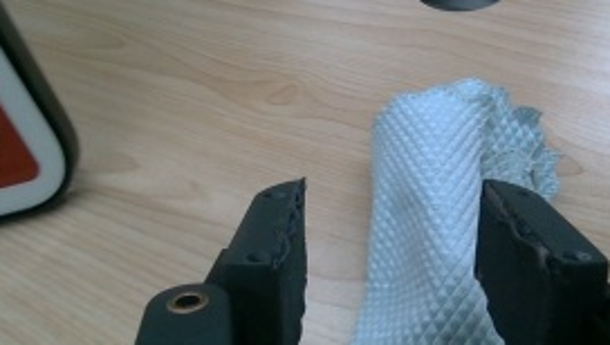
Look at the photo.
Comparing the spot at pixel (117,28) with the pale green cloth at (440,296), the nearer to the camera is the pale green cloth at (440,296).
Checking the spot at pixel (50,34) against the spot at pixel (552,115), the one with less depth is the spot at pixel (552,115).
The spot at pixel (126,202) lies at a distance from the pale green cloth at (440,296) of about 5.5 inches.
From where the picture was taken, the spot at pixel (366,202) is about 6.8 inches away.
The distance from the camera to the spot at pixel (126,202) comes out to 7.8 inches.
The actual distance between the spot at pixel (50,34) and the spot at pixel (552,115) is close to 10.5 inches.
